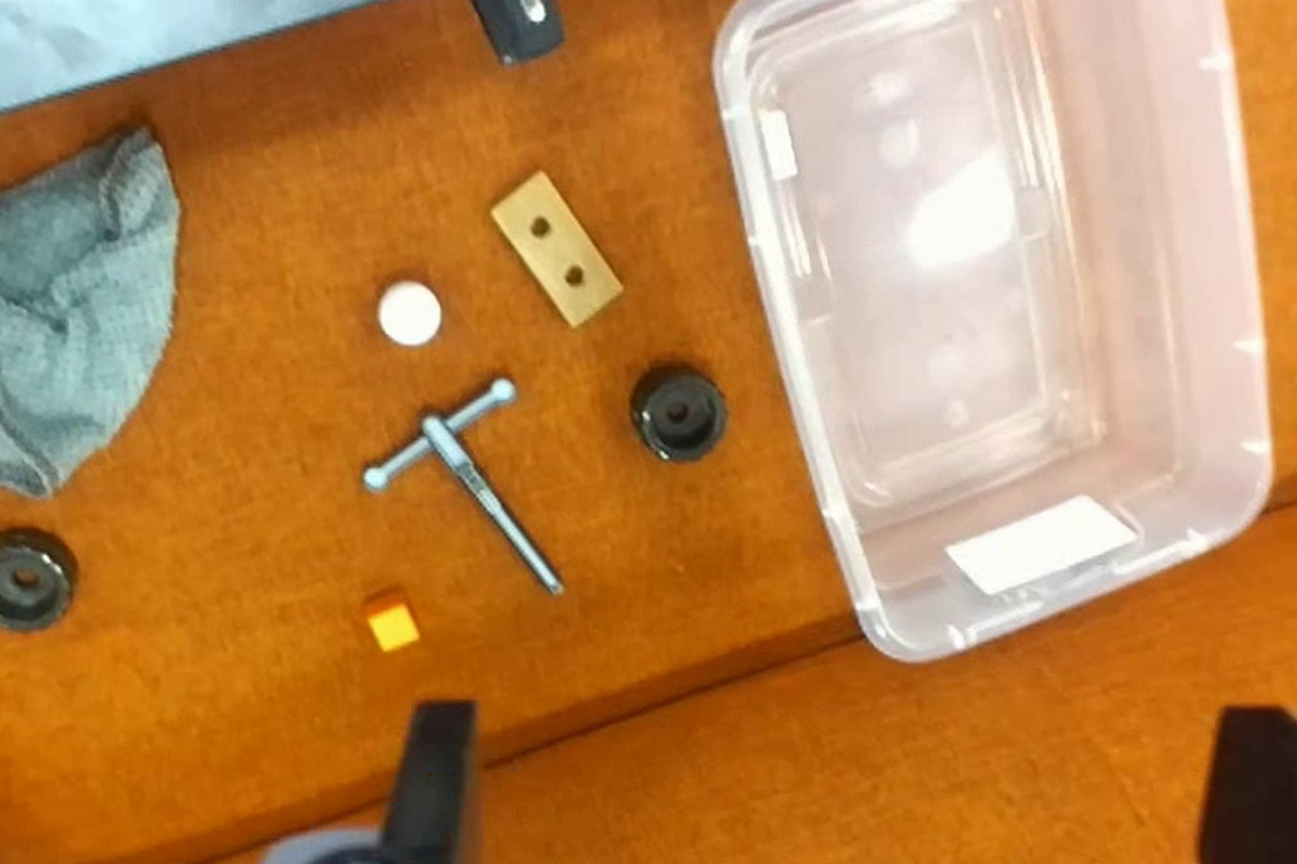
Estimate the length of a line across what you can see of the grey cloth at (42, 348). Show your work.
True size: about 20.0 cm
Opposite edges: (14, 490), (81, 155)
Size in the image = sqrt((81 - 14)^2 + (490 - 155)^2) = 342 px
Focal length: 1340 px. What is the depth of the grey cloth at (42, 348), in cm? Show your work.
Depth = focal length * true size / size in the image = 1340 * 20.0 / 342 = 78.4 cm
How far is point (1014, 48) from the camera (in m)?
0.802
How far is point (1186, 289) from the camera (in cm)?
77.8
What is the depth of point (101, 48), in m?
0.464
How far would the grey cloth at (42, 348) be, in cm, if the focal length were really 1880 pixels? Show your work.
Depth = focal length * true size / size in the image = 1880 * 20.0 / 342 = 109.9 cm
